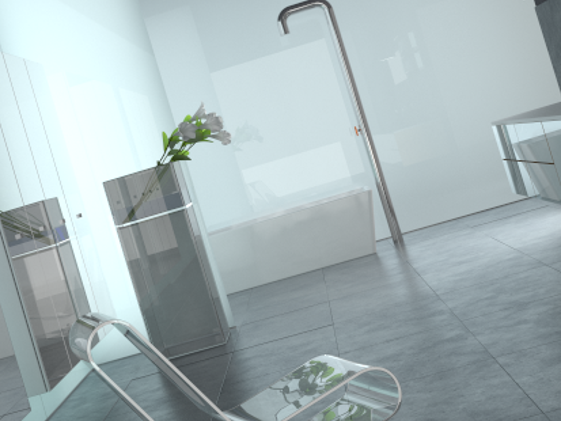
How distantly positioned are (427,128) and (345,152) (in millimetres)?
958

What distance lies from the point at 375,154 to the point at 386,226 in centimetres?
114

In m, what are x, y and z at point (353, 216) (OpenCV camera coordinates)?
(0.76, 0.06, 12.88)

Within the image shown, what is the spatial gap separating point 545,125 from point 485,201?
22.1 ft

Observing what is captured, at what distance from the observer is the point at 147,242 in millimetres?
9470

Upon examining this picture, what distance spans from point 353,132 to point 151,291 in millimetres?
5123

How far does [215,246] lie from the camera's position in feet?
42.4

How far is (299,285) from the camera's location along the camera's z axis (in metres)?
11.9

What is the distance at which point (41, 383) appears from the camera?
7.09m

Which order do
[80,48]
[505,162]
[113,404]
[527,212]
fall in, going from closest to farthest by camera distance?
[113,404] < [505,162] < [80,48] < [527,212]

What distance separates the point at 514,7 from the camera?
13.9 metres

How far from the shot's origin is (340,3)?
1393 cm

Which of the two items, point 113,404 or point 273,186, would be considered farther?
point 273,186

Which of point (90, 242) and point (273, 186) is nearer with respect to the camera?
point (90, 242)

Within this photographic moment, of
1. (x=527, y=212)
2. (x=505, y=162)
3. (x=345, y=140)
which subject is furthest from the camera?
(x=345, y=140)

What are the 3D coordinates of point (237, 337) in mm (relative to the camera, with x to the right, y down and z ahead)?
(-352, 1011, 9691)

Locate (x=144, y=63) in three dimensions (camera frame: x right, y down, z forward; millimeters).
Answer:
(-1154, -1257, 10178)

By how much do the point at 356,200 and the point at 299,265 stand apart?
915 mm

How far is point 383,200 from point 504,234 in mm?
2136

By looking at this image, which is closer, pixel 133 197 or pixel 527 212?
pixel 133 197

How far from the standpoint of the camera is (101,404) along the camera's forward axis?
8.36 metres

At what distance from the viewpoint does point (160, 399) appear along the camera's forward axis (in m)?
7.90

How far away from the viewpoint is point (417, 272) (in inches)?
414
